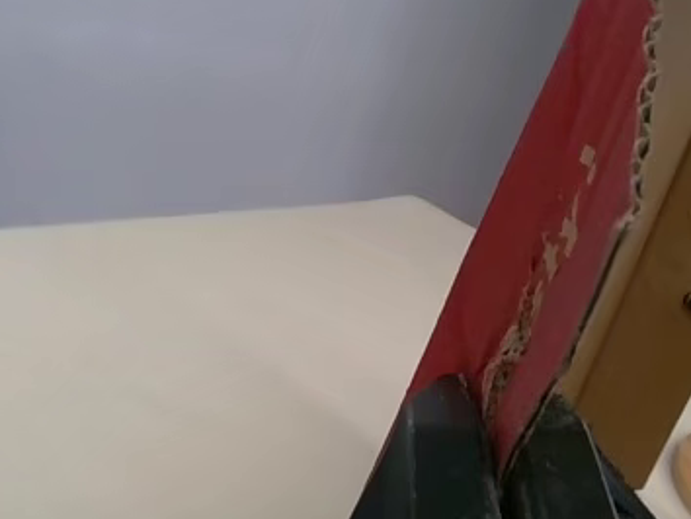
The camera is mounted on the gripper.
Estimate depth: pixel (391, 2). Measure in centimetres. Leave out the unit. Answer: 81.3
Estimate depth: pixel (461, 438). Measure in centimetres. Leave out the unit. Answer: 6.9
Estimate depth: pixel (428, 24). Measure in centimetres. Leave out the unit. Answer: 84.4
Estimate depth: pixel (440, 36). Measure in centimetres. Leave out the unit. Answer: 85.6
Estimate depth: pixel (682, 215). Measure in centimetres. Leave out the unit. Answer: 24.6
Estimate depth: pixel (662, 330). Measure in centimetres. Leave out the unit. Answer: 25.9
